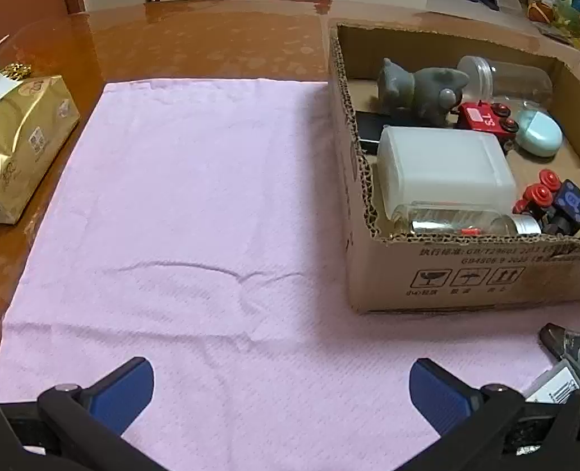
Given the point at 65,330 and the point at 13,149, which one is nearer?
the point at 65,330

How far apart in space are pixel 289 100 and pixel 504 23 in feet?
9.81

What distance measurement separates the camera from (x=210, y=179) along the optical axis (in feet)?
1.01

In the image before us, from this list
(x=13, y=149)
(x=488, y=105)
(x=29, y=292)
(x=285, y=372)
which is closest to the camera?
(x=285, y=372)

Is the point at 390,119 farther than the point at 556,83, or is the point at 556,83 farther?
the point at 556,83

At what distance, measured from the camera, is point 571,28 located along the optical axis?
244.3cm

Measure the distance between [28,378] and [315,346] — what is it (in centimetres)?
17.7

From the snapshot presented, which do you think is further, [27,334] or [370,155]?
[370,155]

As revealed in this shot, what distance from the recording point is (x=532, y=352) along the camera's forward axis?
9.10 inches

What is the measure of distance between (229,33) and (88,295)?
1.180ft

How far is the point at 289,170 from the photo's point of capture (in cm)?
31.5

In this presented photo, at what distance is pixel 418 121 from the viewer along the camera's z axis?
0.32 m

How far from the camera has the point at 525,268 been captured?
0.21 m

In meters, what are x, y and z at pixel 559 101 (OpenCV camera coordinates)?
(0.280, -0.144, 0.354)

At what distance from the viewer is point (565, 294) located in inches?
9.28

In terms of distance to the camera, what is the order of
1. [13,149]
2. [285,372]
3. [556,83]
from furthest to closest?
[556,83] → [13,149] → [285,372]

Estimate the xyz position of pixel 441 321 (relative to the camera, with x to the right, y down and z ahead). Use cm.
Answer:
(9.4, 5.2, 24.4)

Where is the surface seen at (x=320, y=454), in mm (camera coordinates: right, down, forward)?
(16, 113, 195)

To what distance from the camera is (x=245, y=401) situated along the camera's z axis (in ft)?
0.69

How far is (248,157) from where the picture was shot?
323 mm

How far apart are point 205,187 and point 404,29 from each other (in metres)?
0.23

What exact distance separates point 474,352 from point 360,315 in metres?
0.08

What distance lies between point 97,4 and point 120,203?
2.12 meters
